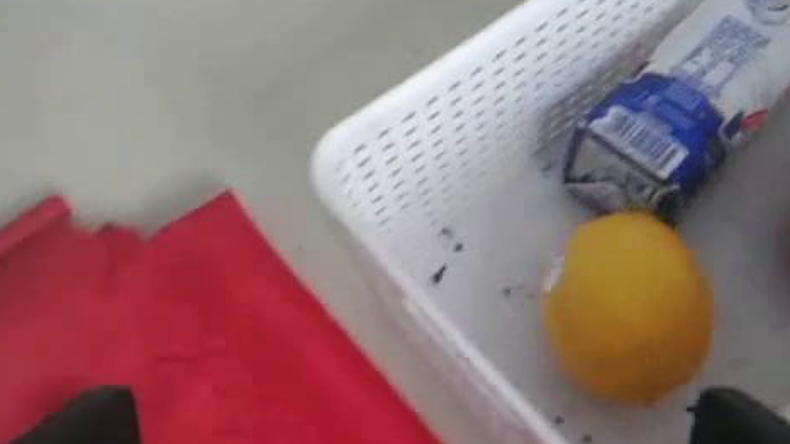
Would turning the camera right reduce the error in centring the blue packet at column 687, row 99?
Yes.
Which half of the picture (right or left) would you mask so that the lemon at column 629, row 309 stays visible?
Left.
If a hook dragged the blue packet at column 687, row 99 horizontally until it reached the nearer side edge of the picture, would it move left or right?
Right.
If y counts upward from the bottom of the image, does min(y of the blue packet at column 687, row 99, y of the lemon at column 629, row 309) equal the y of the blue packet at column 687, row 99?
No.
